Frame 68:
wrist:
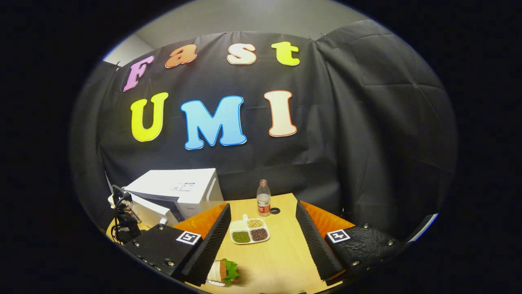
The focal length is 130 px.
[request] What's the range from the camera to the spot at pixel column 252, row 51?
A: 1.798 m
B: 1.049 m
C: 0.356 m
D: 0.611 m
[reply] D: 0.611 m
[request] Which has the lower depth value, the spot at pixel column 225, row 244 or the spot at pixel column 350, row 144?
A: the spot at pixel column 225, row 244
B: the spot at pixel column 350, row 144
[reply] A: the spot at pixel column 225, row 244
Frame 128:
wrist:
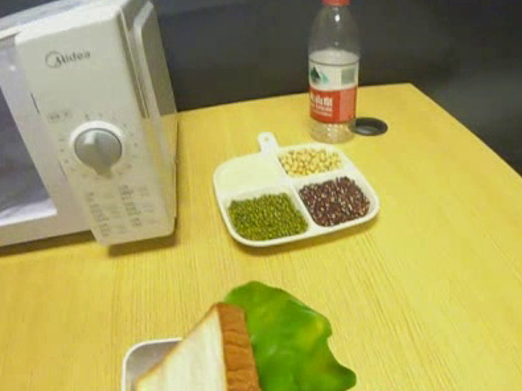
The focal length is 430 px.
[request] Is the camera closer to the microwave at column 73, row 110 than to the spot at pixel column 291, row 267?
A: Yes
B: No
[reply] A: Yes
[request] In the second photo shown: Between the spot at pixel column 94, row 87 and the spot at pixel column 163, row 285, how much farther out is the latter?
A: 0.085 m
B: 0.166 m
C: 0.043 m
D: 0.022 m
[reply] A: 0.085 m
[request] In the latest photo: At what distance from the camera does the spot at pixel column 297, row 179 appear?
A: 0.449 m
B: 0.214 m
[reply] A: 0.449 m
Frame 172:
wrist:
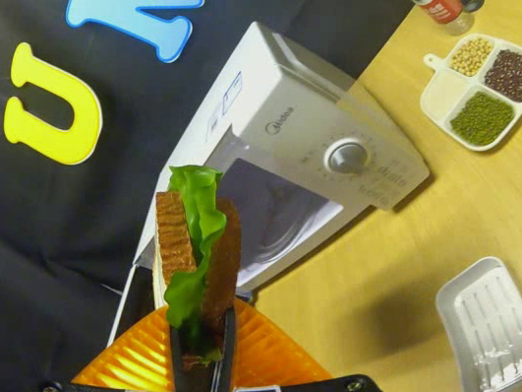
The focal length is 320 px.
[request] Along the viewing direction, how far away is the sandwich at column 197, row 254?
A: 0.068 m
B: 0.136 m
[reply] B: 0.136 m
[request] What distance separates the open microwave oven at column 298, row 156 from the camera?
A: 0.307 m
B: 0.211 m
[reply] A: 0.307 m
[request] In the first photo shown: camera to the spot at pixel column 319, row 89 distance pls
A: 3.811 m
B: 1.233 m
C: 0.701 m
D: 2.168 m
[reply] C: 0.701 m
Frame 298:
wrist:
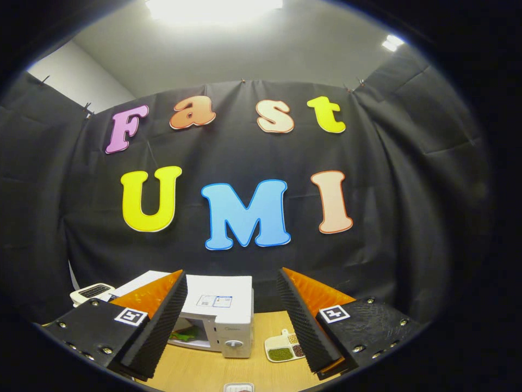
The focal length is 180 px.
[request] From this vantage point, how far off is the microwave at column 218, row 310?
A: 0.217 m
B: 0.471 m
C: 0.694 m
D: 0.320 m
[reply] D: 0.320 m
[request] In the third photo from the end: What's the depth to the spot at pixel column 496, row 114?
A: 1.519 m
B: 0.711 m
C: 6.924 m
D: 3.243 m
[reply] B: 0.711 m
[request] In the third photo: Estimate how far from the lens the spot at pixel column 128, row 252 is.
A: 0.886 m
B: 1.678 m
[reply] A: 0.886 m
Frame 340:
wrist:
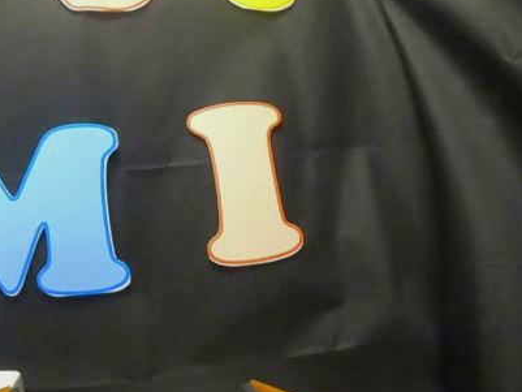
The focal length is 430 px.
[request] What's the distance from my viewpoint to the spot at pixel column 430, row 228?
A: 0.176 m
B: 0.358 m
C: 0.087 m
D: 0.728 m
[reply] D: 0.728 m
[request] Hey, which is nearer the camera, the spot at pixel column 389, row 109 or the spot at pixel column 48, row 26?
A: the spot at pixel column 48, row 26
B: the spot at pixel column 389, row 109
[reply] A: the spot at pixel column 48, row 26
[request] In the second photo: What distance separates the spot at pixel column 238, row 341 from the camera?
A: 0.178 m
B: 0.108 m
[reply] A: 0.178 m
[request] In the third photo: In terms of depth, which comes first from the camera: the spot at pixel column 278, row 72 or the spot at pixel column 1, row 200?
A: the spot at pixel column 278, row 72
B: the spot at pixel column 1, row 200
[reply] A: the spot at pixel column 278, row 72
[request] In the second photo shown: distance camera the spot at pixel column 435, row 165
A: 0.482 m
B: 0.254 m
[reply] A: 0.482 m
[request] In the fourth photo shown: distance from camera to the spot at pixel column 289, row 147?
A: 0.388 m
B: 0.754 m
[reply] B: 0.754 m
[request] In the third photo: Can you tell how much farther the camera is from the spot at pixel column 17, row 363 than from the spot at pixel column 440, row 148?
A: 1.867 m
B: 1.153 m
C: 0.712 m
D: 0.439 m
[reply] D: 0.439 m
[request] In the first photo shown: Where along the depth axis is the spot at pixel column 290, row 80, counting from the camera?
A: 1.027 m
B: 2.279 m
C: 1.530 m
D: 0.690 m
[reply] D: 0.690 m
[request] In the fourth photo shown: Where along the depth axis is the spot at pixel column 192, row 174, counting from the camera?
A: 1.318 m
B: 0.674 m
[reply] B: 0.674 m
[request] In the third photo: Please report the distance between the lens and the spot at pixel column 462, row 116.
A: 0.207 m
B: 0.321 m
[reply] B: 0.321 m
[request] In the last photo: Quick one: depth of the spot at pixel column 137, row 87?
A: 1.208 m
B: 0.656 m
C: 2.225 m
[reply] B: 0.656 m
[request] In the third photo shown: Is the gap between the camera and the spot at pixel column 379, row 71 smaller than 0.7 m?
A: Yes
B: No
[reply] A: Yes
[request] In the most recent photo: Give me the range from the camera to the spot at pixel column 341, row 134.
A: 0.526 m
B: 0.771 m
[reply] B: 0.771 m
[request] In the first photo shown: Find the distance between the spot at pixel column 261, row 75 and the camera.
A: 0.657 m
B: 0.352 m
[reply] A: 0.657 m
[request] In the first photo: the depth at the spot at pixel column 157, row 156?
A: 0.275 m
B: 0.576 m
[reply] B: 0.576 m
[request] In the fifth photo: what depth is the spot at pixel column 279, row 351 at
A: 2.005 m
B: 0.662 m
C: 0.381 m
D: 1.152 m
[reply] B: 0.662 m
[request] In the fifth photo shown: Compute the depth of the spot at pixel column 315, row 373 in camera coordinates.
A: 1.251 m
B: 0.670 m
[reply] B: 0.670 m
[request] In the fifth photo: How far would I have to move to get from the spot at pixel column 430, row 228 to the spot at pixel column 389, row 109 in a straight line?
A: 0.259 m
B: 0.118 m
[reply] A: 0.259 m
